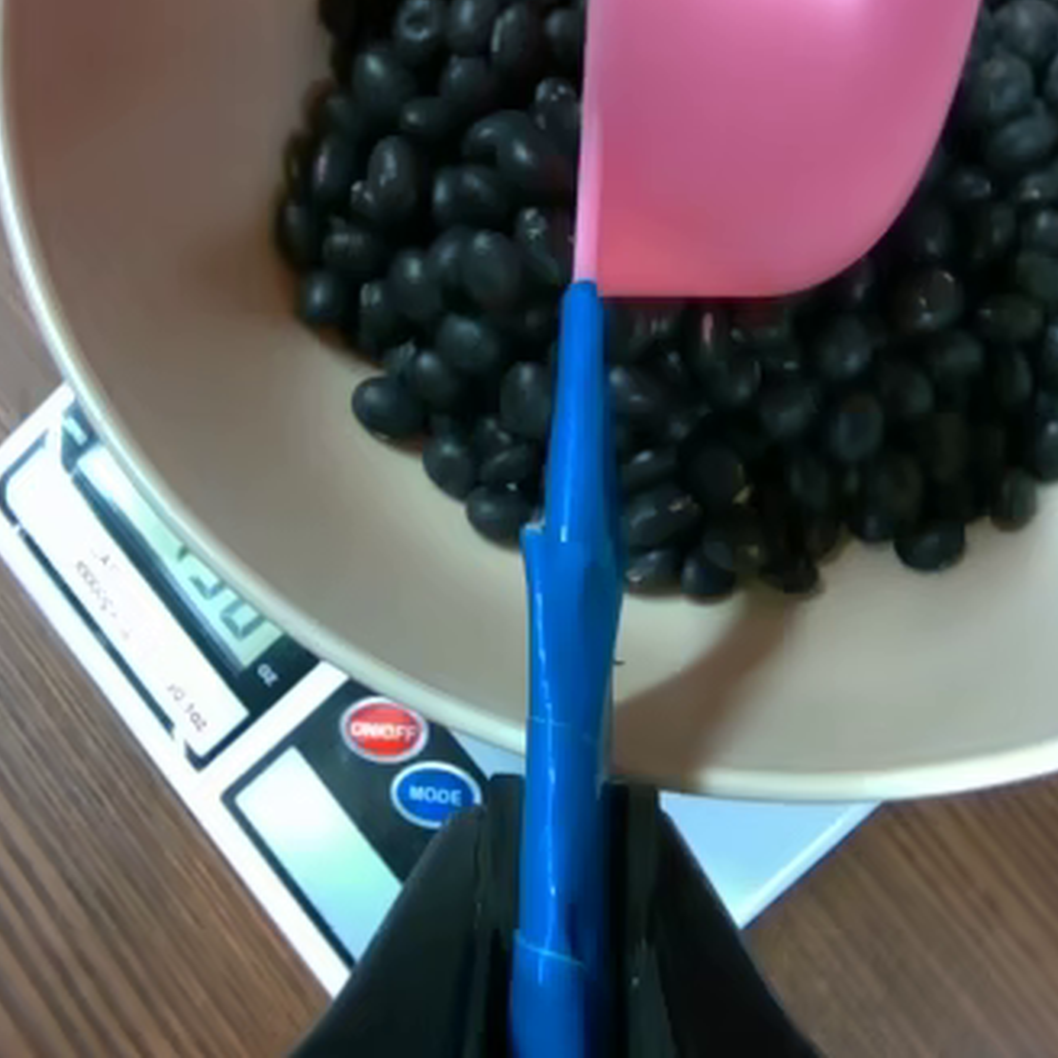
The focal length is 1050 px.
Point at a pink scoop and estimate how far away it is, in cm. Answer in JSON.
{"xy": [782, 20], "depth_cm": 8.8}
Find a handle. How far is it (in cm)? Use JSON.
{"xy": [572, 556], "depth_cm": 7.8}
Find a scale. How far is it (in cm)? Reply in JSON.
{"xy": [324, 782], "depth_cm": 18.1}
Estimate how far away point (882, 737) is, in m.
0.103
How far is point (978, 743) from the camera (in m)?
0.098
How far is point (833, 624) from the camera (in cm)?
14.2
